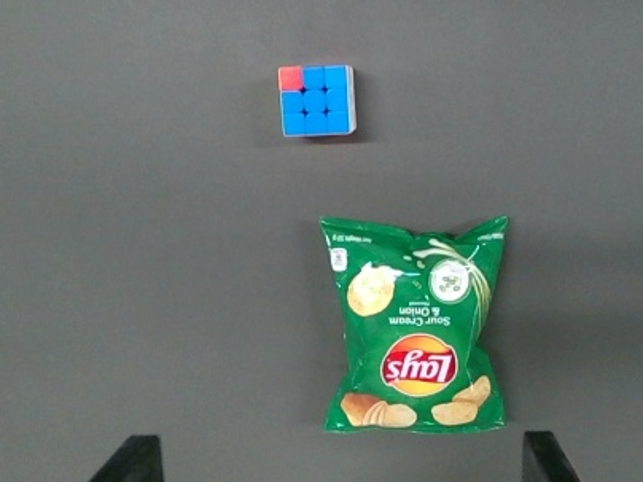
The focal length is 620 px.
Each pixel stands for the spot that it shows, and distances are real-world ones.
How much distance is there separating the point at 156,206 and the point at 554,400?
0.420m

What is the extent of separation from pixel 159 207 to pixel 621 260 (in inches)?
16.75

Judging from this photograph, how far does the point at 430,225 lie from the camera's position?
558 mm

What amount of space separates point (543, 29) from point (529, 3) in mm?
24

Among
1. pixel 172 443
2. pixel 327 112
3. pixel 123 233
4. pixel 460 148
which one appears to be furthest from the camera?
pixel 172 443

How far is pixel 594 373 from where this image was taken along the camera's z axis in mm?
570

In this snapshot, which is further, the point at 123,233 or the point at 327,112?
the point at 123,233

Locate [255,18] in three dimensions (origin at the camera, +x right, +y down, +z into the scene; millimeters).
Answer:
(-55, -190, 532)

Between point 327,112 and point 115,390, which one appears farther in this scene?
point 115,390

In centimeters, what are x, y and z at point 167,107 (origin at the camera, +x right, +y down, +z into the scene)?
(-13.4, -11.8, 55.8)

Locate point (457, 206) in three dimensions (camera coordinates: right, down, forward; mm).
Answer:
(124, -32, 550)

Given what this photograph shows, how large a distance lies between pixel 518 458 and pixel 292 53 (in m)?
0.464

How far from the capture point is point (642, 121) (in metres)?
0.511

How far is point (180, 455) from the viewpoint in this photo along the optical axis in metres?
0.649

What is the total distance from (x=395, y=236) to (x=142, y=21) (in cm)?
28.5

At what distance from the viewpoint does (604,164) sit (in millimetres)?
523

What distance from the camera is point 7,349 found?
629mm

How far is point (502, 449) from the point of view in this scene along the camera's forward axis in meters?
0.610

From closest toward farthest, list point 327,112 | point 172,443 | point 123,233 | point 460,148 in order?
1. point 327,112
2. point 460,148
3. point 123,233
4. point 172,443

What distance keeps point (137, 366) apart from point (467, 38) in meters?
0.434

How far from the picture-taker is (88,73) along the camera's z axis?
1.835 feet

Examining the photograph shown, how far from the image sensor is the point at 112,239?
59.2cm

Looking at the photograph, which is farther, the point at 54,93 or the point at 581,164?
the point at 54,93
